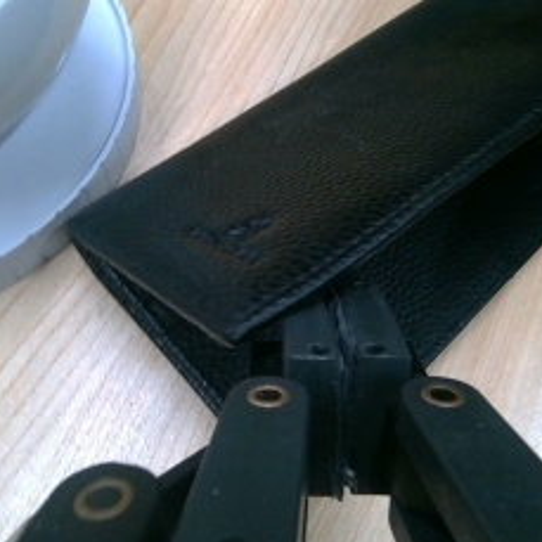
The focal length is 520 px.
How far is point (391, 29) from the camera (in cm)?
17.2
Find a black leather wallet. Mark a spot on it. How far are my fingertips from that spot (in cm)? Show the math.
Where the fingertips would meet: at (316, 318), depth ≈ 11.4 cm
Black leather wallet: at (398, 176), depth ≈ 10.3 cm
Ahead = object depth - fingertip depth = 10.3 - 11.4 = -1.1 cm
Right of the fingertips ≈ 1.6 cm
Down from the fingertips ≈ -2.9 cm
Distance = sqrt(ahead^2 + right^2 + down^2) = sqrt((-1.1)^2 + 1.6^2 + (-2.9)^2) = 3.5 cm
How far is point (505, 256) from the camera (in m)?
0.168
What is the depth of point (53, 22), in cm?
11.6
